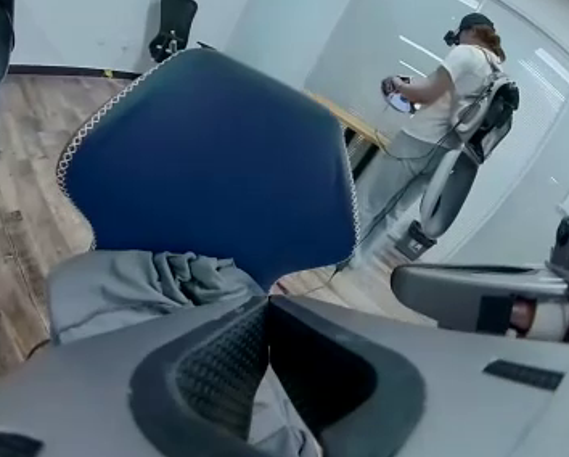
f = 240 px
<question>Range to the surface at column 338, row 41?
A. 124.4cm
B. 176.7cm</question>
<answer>B</answer>
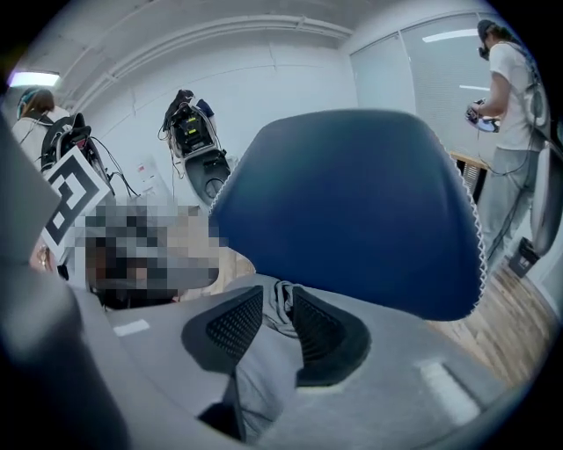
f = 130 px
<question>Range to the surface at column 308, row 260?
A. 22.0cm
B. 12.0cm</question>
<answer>A</answer>
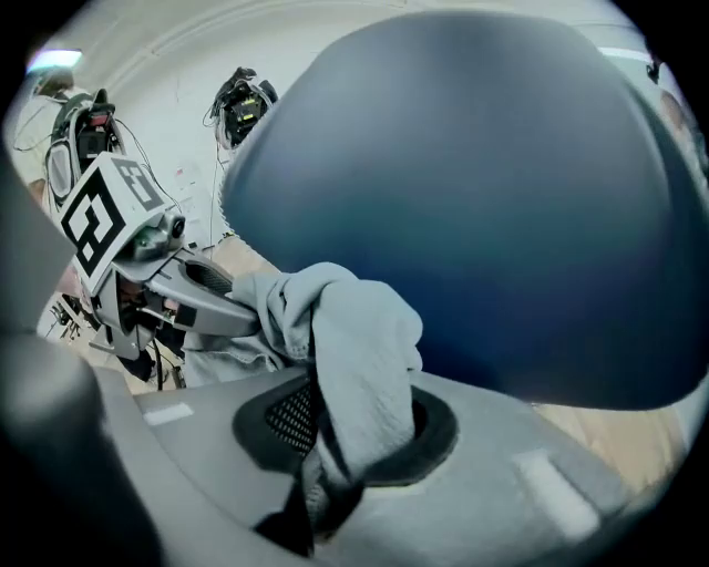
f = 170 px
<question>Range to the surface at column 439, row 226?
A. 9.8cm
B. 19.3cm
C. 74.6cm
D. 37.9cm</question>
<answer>A</answer>
